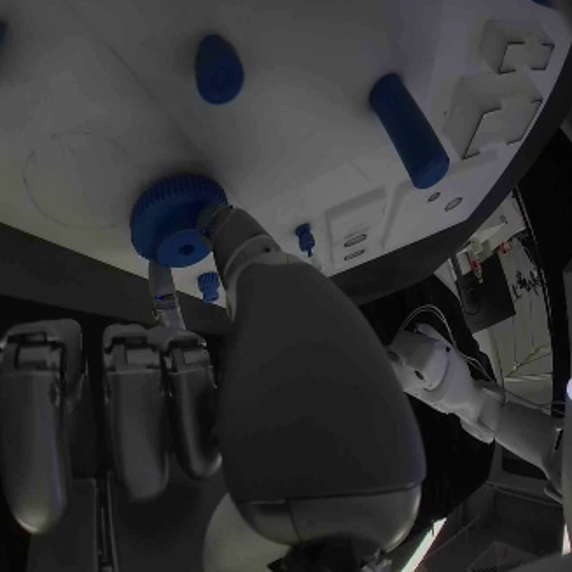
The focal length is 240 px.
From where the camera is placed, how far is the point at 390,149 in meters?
0.145

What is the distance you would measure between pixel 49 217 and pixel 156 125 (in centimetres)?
8.1

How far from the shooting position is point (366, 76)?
0.259ft

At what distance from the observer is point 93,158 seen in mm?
75

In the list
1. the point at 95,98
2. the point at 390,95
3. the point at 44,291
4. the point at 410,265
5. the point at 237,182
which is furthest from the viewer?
the point at 410,265

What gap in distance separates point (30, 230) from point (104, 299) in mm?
128

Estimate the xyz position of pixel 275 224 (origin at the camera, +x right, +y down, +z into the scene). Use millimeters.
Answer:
(-8, -39, 185)

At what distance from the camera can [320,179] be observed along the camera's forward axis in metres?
0.154

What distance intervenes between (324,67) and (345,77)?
1.1 cm

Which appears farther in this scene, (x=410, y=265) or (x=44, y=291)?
(x=410, y=265)

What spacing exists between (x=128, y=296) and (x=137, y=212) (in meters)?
0.140

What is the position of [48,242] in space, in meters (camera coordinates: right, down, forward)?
(-0.150, -0.026, 0.097)

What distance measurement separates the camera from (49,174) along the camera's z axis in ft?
0.217

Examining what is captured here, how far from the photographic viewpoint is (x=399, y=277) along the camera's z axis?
0.533 metres

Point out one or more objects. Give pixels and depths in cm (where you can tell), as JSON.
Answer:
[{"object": "longer blue cylinder", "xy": [410, 128], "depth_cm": 7.8}, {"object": "gear", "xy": [177, 221]}, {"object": "short blue peg", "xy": [219, 67], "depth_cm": 4.9}]

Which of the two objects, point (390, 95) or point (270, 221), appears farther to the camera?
point (270, 221)

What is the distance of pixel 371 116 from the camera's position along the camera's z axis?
9.8 cm

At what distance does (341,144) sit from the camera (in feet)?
0.359
